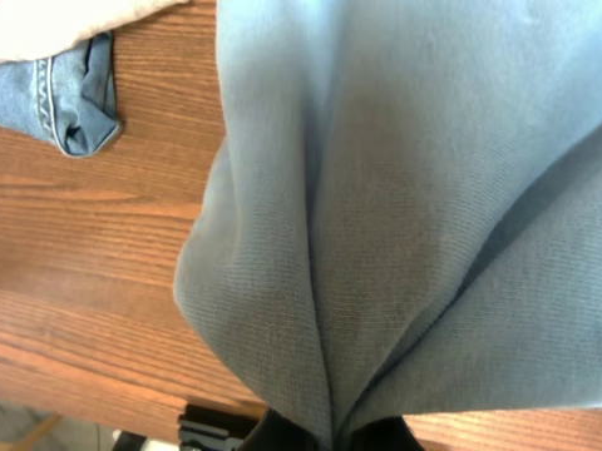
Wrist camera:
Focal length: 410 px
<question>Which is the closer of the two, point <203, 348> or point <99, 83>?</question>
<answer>point <99, 83></answer>
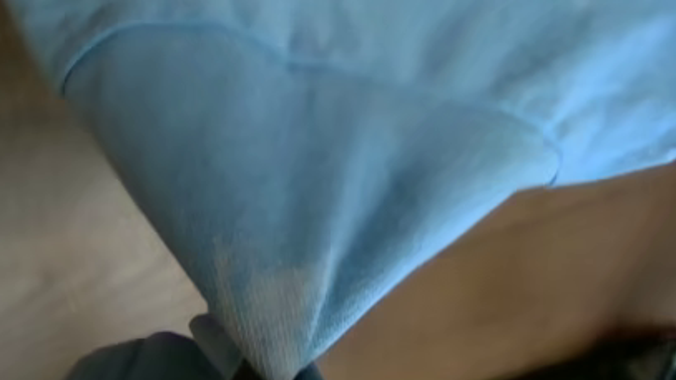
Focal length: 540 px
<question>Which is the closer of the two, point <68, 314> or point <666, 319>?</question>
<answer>point <68, 314></answer>
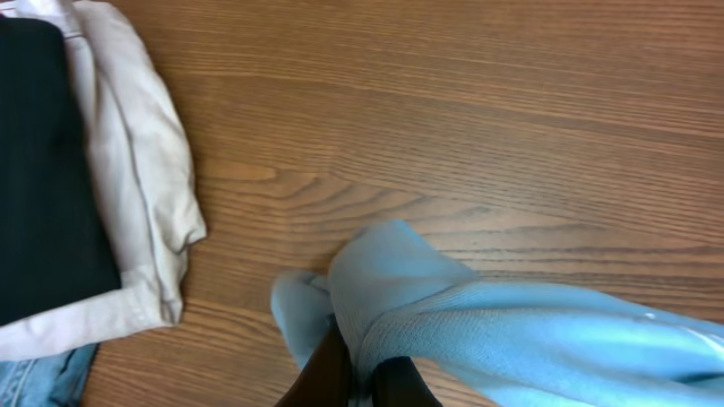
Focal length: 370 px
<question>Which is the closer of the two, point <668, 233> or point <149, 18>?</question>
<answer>point <668, 233></answer>
